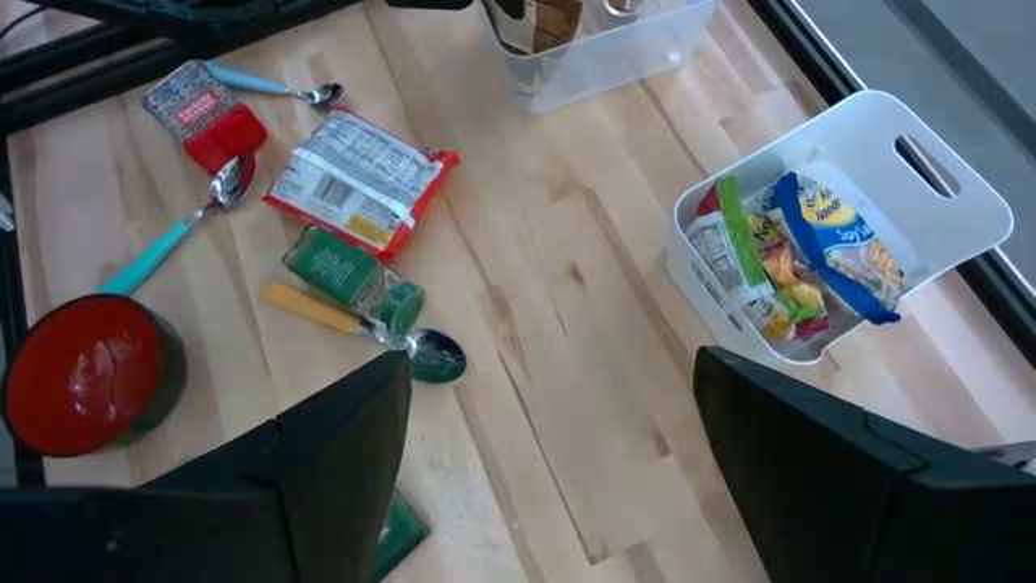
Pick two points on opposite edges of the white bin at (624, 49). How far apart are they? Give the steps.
Physical span ≈ 17.6 cm
Edge pixels: (503, 65), (700, 35)
Span in the image = √((700 − 503)² + (65 − 35)²) = 199 px
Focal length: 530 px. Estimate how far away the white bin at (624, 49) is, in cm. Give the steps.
Depth = focal length × physical span ÷ span in the image = 530 × 17.6 ÷ 199 = 46.9 cm
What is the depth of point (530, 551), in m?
0.369
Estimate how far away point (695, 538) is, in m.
0.366
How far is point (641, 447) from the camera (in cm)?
38.7
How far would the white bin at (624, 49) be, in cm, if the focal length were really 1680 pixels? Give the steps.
Depth = focal length × physical span ÷ span in the image = 1680 × 17.6 ÷ 199 = 148.6 cm
